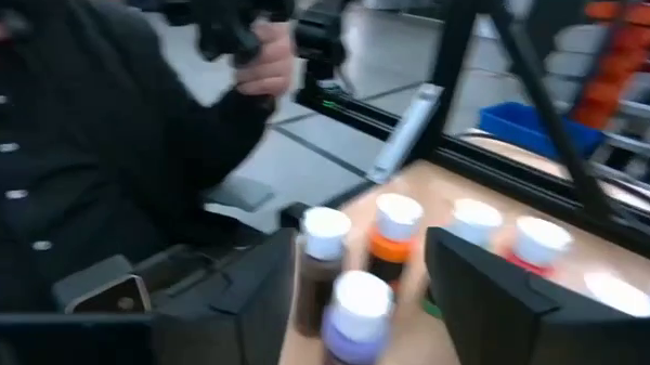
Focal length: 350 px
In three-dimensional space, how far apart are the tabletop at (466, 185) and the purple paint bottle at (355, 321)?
342 mm
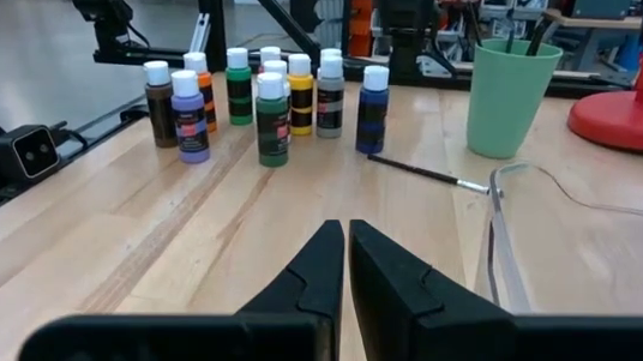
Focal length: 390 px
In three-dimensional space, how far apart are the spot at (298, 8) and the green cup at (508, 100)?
3227 mm
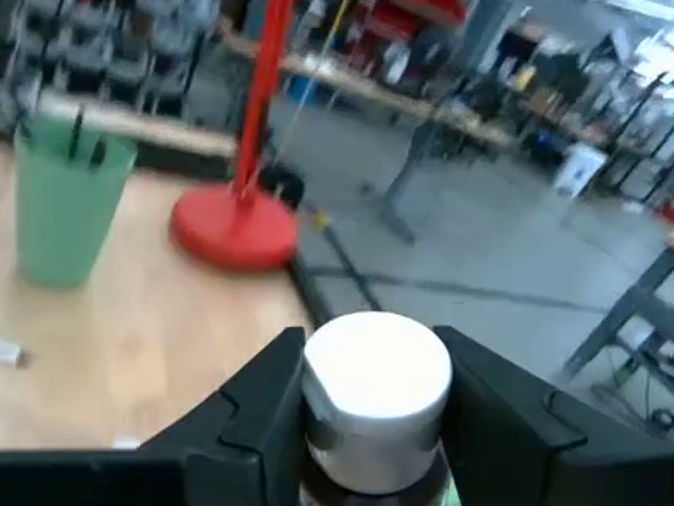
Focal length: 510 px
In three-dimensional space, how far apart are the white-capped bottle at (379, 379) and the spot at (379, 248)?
2706 mm
